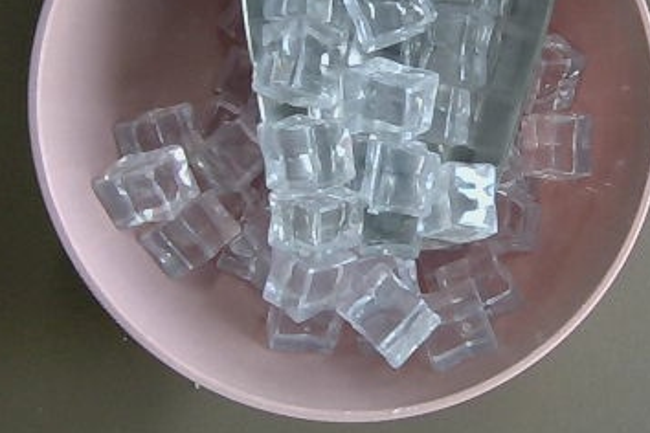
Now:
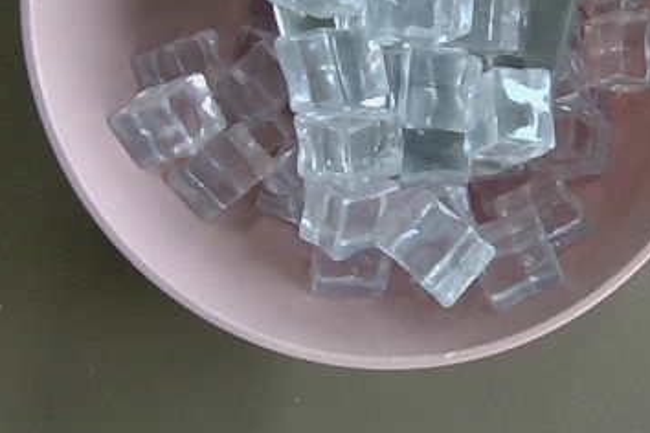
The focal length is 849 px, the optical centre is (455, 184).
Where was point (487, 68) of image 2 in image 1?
[443, 162]
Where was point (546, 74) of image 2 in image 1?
[491, 168]
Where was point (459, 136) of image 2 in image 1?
[414, 218]
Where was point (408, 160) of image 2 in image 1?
[365, 234]
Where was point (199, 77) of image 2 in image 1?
[179, 150]
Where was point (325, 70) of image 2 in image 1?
[301, 155]
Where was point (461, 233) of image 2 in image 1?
[414, 304]
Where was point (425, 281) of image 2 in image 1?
[380, 345]
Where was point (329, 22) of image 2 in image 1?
[303, 111]
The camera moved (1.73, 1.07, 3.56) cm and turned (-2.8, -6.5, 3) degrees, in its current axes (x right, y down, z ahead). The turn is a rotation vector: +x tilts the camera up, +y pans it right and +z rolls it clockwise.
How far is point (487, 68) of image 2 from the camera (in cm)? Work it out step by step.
Same point in image 1: (443, 162)
Lens distortion: small
With the camera's turn undone = (443, 162) rotated by (2.8, 6.5, -3) degrees = (537, 118)
Disparity in x = 537 - 487 = 50 px
Pixels from centre = 537 - 455 = 82 px
Depth = (focal length * move right - pixels from centre * move ahead) / disparity = (849 * 1.73 - 82 * 3.56) / 50 = (1468.77 - 291.92) / 50 = 1176.85 / 50 = 23.5 cm
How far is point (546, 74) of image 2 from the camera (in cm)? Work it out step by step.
Same point in image 1: (491, 168)
Lens distortion: small
With the camera's turn undone = (491, 168) rotated by (2.8, 6.5, -3) degrees = (587, 122)
Disparity in y = 122 - 74 = 48 px
Pixels from centre = 122 - 184 = -62 px
Depth = (focal length * move down - pixels from centre * move ahead) / disparity = (849 * 1.07 - (-62) * 3.56) / 48 = (908.43 - (-220.72)) / 48 = 1129.15 / 48 = 23.5 cm
